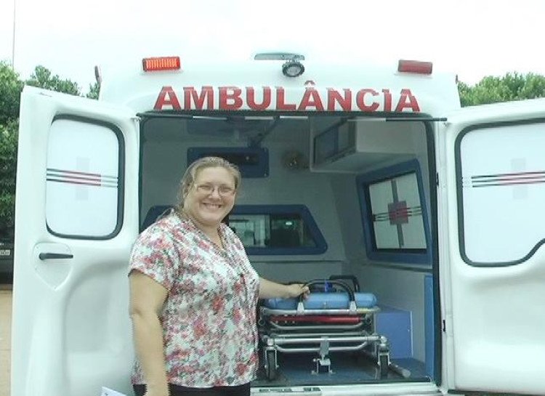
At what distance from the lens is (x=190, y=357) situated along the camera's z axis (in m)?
2.80

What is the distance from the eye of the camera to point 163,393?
2664 mm

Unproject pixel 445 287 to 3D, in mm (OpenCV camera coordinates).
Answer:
(940, 487, 3893)

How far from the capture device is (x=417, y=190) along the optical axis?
16.8 ft

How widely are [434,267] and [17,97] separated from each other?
51.8 feet

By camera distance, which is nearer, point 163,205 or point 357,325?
point 357,325

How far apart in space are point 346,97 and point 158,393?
2.06m

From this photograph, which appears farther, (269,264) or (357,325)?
(269,264)

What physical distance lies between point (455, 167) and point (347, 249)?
3340 mm

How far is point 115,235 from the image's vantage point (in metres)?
3.59

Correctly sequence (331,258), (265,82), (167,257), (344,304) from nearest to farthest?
(167,257) < (265,82) < (344,304) < (331,258)

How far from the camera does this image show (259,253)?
6973 mm

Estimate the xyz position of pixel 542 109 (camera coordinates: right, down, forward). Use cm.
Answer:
(138, -45, 366)

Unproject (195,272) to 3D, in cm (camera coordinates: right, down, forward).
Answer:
(-30, 29, 279)

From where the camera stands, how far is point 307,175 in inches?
279

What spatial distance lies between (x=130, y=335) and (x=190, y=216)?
0.97m

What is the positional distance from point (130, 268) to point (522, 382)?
217cm

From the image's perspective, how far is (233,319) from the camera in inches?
114

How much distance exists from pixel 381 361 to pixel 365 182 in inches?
84.6

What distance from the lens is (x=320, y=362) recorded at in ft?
15.3

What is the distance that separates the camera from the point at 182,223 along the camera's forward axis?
9.58 ft

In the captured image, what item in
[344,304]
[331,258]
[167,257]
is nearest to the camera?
[167,257]

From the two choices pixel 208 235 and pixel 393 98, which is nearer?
pixel 208 235
